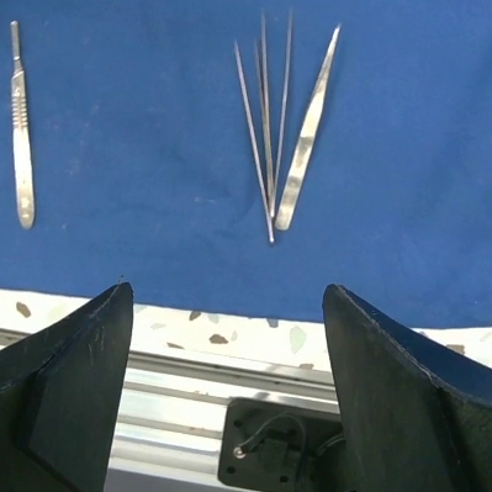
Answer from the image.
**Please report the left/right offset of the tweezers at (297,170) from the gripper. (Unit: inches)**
Just about 1.7 in right.

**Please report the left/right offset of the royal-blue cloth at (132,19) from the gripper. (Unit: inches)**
Just about 2.4 in left.

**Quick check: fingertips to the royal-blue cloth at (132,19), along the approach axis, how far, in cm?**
About 22.0 cm, forward only.

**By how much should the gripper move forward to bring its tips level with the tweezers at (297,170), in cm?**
Approx. 15.5 cm.

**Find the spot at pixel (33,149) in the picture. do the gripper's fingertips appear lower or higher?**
In the picture, the gripper's fingertips appear lower than the spot at pixel (33,149).

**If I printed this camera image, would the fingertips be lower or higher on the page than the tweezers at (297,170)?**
In the camera image, the fingertips appear lower than the tweezers at (297,170).

